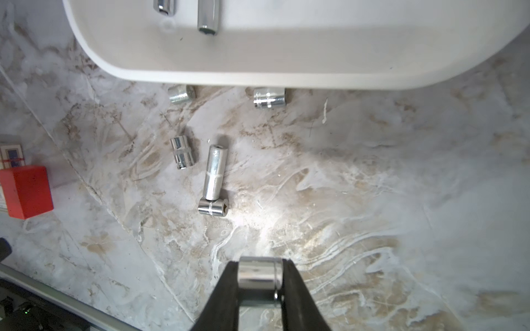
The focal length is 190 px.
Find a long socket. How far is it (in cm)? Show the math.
Pixel: (218, 153)
Edge pixels: (209, 200), (219, 145)
Apparent size = sqrt((219 - 209)^2 + (200 - 145)^2) = 56 px
Real size: about 5.0 cm
Depth = focal length * real size / apparent size = 190 * 5.0 / 56 = 17.0 cm
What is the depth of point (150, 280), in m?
0.239
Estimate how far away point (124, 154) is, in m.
0.213
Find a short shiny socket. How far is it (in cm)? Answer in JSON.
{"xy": [183, 154], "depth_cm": 18.0}
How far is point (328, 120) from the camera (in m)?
0.155
